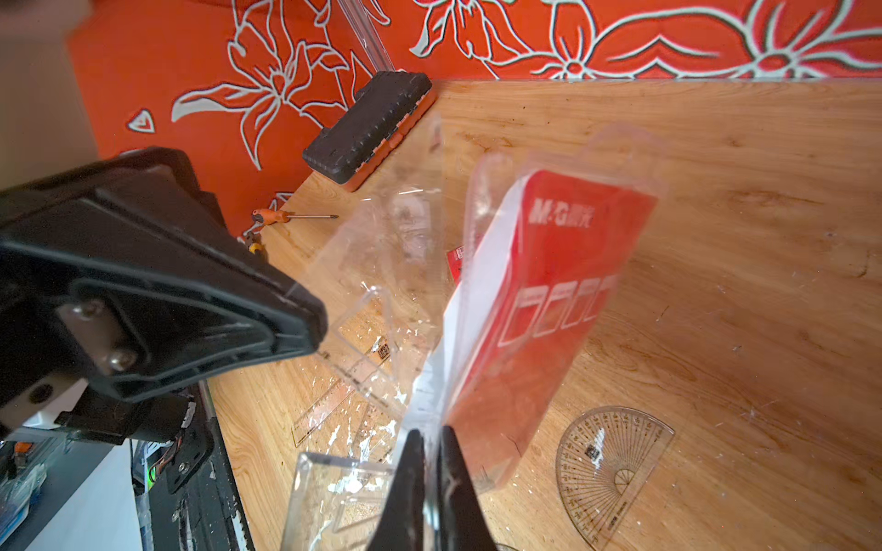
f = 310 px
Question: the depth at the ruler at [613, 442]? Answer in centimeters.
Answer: ~24.3cm

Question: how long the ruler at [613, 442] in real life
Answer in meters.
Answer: ~0.092m

